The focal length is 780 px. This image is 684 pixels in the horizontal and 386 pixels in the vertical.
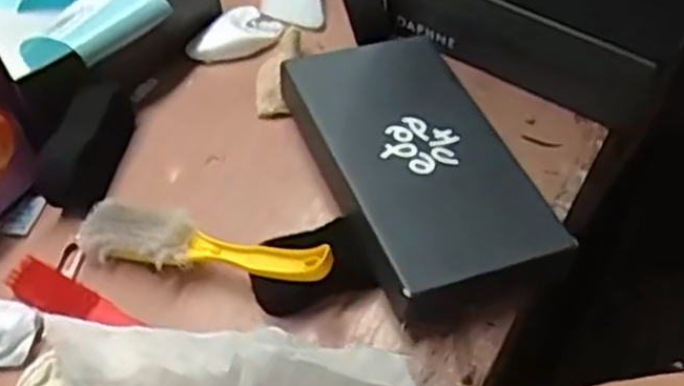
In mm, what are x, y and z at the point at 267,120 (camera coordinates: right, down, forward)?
(-73, -71, 795)

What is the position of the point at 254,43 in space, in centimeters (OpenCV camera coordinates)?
(-9.2, -15.8, 86.3)

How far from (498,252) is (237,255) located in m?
0.217

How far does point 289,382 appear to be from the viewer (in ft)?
1.664

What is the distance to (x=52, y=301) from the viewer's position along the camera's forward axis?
67.3 centimetres

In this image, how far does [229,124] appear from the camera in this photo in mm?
790

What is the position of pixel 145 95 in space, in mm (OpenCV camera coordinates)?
(-201, -99, 833)

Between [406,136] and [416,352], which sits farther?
[406,136]

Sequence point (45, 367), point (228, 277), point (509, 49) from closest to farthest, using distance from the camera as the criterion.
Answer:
point (45, 367) < point (228, 277) < point (509, 49)

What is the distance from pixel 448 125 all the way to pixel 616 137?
0.187 meters

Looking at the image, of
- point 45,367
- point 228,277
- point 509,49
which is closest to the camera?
point 45,367

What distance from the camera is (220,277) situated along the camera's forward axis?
68.6 centimetres

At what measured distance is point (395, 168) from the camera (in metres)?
0.684

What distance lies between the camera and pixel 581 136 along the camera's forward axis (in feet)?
2.522

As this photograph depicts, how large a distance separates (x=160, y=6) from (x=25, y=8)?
22.4 cm

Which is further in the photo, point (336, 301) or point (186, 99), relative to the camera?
point (186, 99)

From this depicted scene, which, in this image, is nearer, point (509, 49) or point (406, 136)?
point (406, 136)

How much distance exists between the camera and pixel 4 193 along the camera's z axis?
717mm

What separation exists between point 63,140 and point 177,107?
0.115 metres

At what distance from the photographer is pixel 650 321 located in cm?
129.7

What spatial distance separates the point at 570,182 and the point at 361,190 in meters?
0.213

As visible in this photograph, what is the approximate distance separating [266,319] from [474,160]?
0.231 metres

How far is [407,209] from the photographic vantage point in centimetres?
64.8
